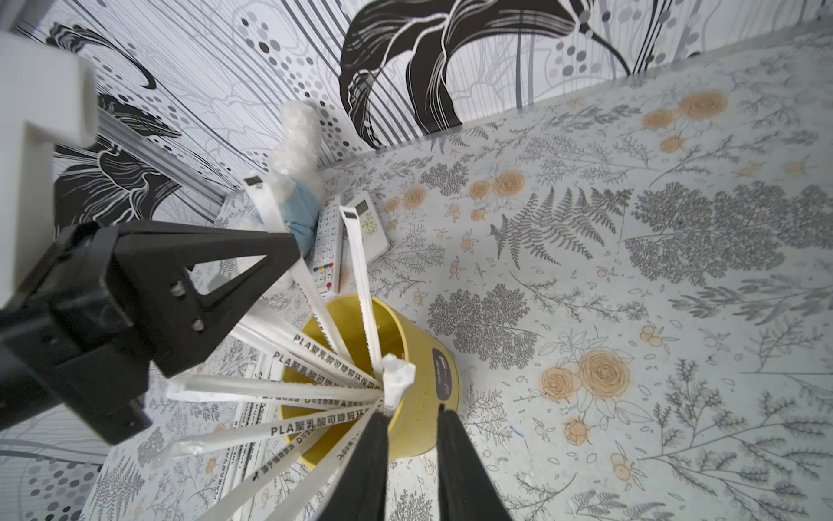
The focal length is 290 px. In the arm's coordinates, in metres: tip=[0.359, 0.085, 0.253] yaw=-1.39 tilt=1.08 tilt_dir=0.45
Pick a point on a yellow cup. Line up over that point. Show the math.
Yellow cup: pixel (412, 429)
Where the gripper would land: (521, 446)
Gap right in the image ~ -0.047 m
Gap up in the image ~ 0.006 m
Image right, in the arm's axes = (cos(yaw), sin(yaw)) = (cos(-1.39), sin(-1.39)) = (0.180, -0.984)
Image up, in the arm's axes = (-sin(yaw), cos(yaw)) = (0.984, 0.180)
Move = gap right * image right + gap up * image up = -0.047 * (0.180, -0.984) + 0.006 * (0.984, 0.180) = (-0.003, 0.047) m
Target = tip + move = (0.359, 0.085) + (-0.003, 0.047) = (0.356, 0.132) m
Length of the move = sqrt((-0.003)**2 + 0.047**2) = 0.047 m
Already lined up (within 0.02 m)? 0.047 >= 0.02, so no
